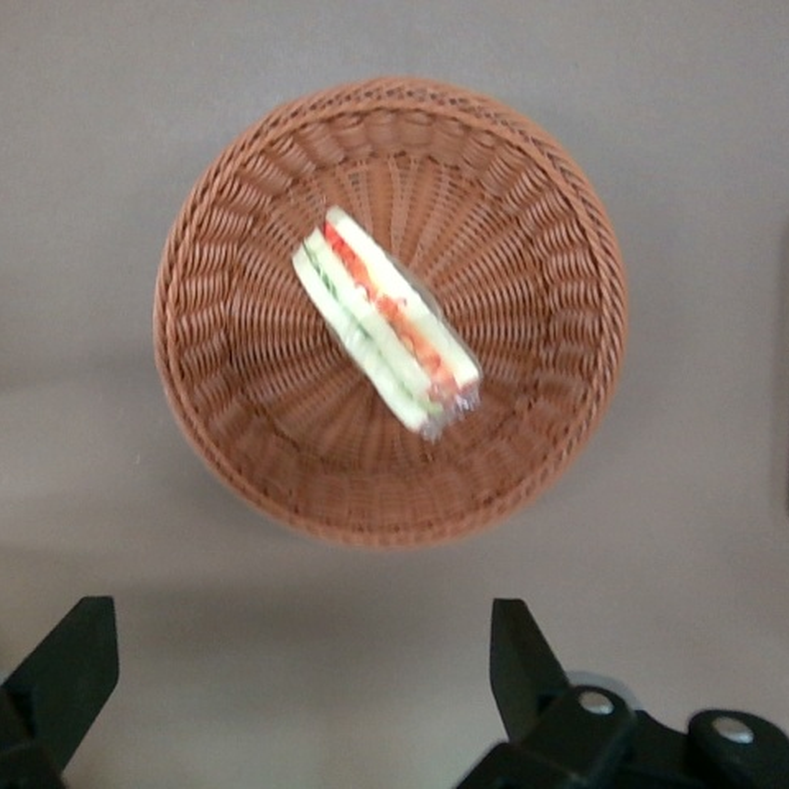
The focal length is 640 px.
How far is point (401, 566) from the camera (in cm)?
50.3
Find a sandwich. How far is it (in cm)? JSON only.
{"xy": [385, 321], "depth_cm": 35.2}
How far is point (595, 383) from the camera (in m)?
0.40
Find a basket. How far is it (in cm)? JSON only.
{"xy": [221, 411], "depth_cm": 42.9}
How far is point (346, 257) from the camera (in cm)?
37.8
